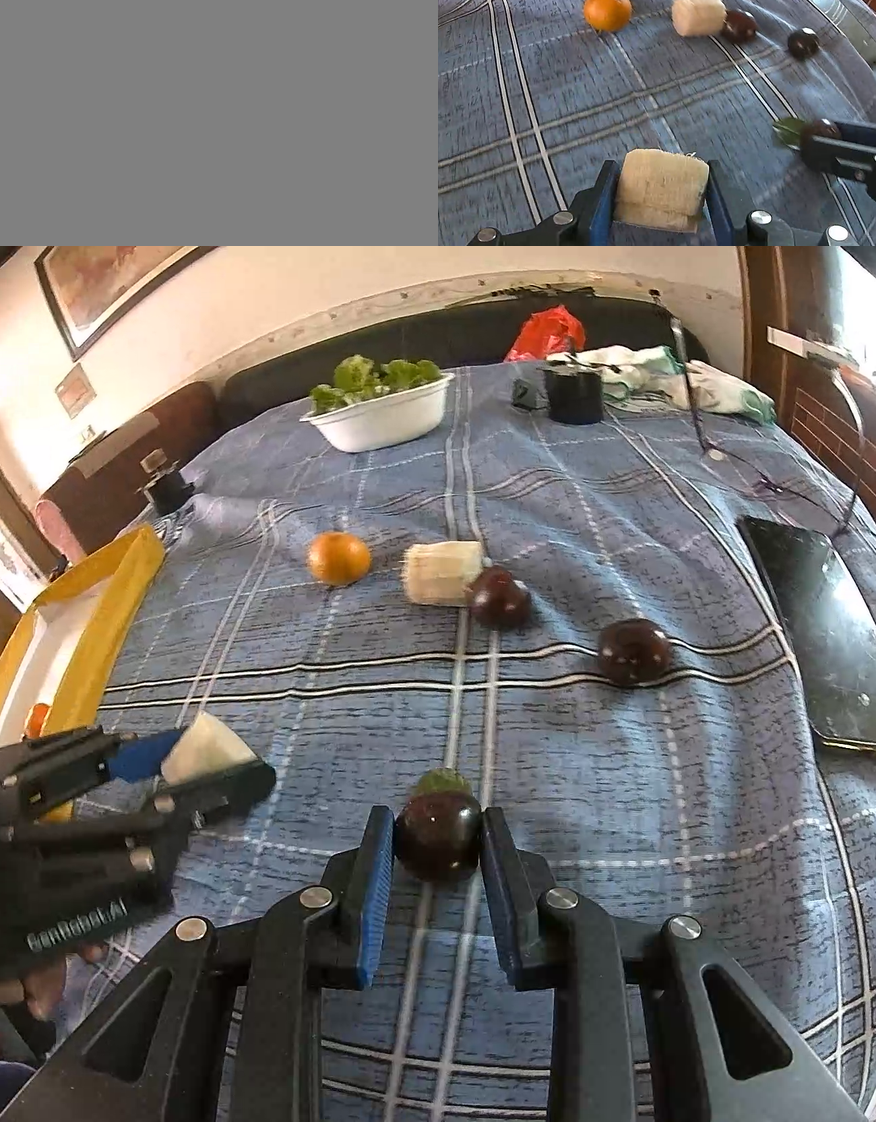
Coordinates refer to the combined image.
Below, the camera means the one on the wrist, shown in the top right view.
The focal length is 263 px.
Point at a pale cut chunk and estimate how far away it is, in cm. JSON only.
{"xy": [661, 194], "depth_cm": 9.5}
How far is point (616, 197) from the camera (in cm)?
10.0
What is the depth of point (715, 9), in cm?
18.6
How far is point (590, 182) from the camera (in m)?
0.12
